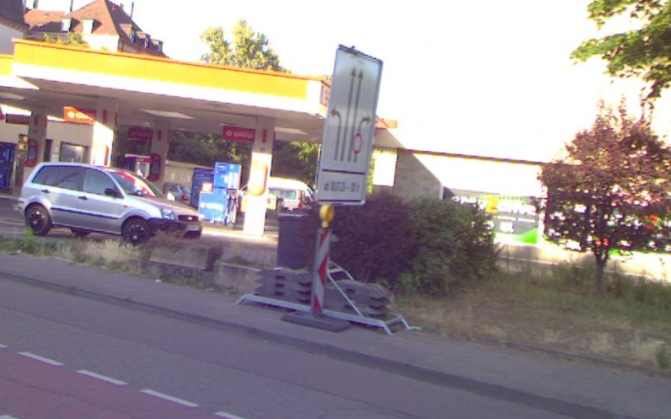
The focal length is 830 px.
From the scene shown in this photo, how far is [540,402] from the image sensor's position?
27.9 ft

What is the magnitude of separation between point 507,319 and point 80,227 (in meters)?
8.52

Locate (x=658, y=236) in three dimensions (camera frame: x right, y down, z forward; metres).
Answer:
(6.52, 0.53, 17.96)

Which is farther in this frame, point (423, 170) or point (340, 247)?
point (423, 170)

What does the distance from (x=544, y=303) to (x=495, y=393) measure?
6479 millimetres

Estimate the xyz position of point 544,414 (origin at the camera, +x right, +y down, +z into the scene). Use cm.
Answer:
(199, 191, 835)

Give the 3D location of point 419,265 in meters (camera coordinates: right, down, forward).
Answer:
(1.33, 0.88, 13.87)

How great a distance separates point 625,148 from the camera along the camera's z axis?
17064 mm

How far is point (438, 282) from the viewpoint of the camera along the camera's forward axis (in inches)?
534

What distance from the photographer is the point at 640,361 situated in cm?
1050

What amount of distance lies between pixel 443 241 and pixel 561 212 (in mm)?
3938

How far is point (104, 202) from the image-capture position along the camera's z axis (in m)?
15.8

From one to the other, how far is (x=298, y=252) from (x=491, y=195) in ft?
63.6

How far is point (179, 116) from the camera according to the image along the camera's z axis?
2920cm

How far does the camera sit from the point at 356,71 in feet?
37.3

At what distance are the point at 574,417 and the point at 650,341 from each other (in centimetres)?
389

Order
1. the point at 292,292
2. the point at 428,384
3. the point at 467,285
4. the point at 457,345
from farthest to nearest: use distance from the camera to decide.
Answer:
the point at 467,285 > the point at 292,292 > the point at 457,345 > the point at 428,384

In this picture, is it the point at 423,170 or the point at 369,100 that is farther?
the point at 423,170

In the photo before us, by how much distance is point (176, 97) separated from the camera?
21878mm

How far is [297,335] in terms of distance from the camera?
10063 mm

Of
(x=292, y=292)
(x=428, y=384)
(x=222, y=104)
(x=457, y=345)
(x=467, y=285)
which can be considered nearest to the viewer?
(x=428, y=384)

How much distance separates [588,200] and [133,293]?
930cm
